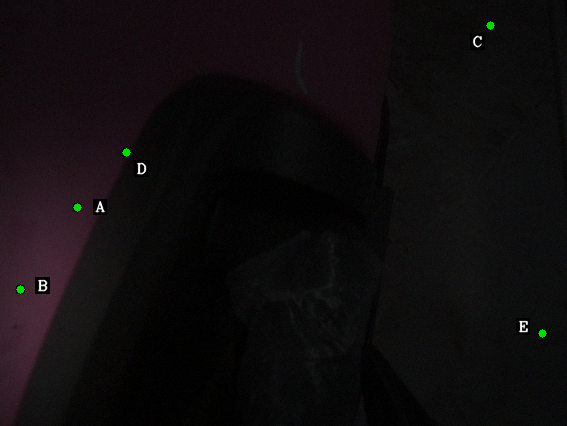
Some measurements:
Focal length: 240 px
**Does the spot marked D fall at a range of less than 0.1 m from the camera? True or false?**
True

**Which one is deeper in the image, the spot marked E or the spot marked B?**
spot marked E

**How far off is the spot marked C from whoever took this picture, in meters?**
0.239

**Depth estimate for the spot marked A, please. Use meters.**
0.076

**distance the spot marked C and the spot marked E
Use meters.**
0.291

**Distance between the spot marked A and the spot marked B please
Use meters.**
0.026

